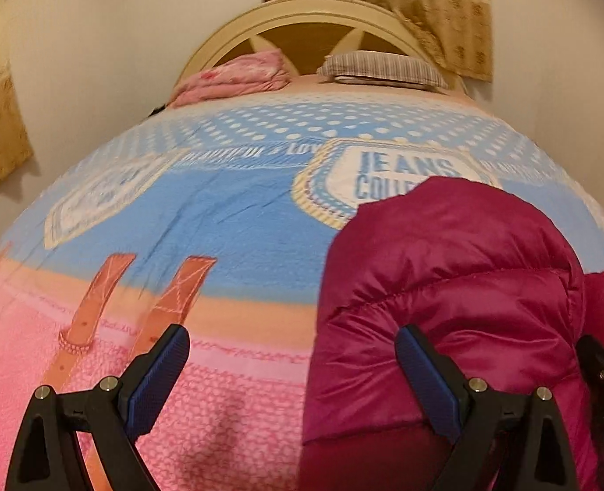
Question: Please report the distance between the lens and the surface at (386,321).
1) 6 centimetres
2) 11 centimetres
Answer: 2

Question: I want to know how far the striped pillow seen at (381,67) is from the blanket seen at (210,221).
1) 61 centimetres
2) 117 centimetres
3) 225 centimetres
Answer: 2

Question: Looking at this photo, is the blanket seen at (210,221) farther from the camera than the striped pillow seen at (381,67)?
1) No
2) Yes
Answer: 1

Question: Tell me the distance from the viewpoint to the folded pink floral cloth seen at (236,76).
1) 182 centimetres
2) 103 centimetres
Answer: 2

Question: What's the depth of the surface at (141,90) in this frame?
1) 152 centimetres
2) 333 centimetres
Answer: 1

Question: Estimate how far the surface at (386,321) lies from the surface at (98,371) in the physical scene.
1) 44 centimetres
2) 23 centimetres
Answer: 2

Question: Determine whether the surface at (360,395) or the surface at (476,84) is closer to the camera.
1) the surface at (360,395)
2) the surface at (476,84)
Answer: 1

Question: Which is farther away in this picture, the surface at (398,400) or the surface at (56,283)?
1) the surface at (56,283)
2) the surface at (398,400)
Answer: 1

